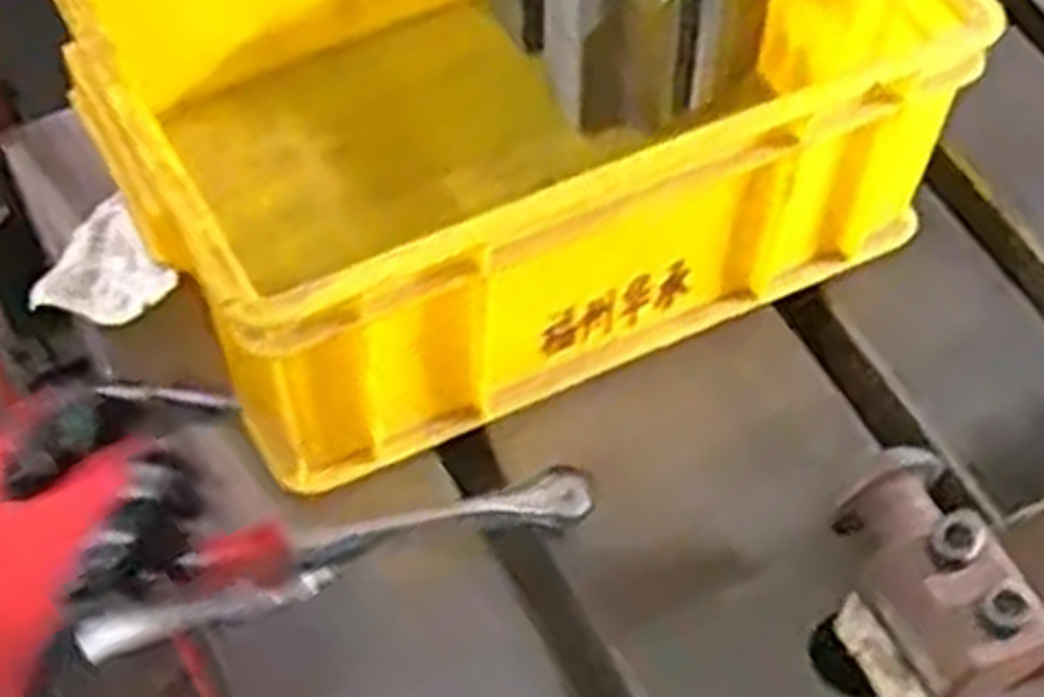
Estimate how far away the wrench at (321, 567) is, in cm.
59.7
